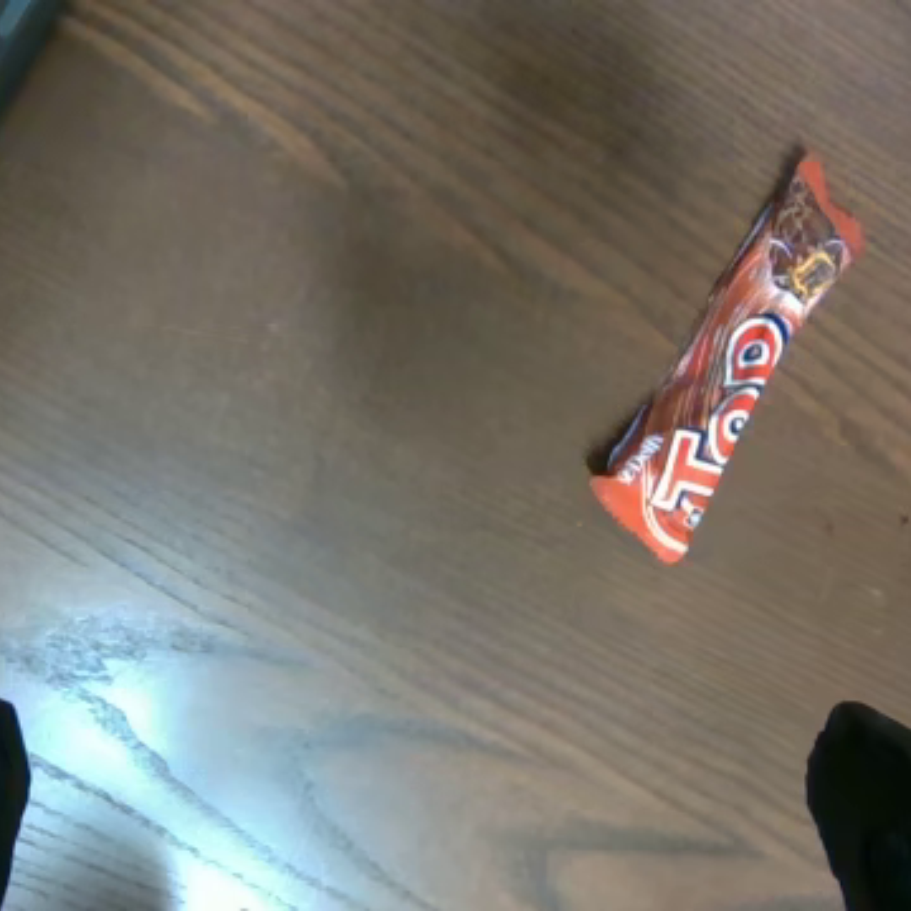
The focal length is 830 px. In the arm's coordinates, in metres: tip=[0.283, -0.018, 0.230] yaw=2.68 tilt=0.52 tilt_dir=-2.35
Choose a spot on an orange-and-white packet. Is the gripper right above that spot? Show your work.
Orange-and-white packet: at (800, 249)
Going straight down, the gripper lands at: (307, 559)
Gap right in the image: about 0.208 m
Gap up in the image: about 0.134 m
Image right, in the arm's axes = (cos(yaw), sin(yaw)) = (cos(2.68), sin(2.68)) = (-0.895, 0.445)
Image up, in the arm's axes = (-sin(yaw), cos(yaw)) = (-0.445, -0.895)
Move = gap right * image right + gap up * image up = 0.208 * (-0.895, 0.445) + 0.134 * (-0.445, -0.895) = (-0.246, -0.027) m
Target = tip + move = (0.283, -0.018) + (-0.246, -0.027) = (0.037, -0.045) m
Length of the move = sqrt((-0.246)^2 + (-0.027)^2) = 0.247 m
Lined up (within 0.02 m)? 0.247 >= 0.02, so no
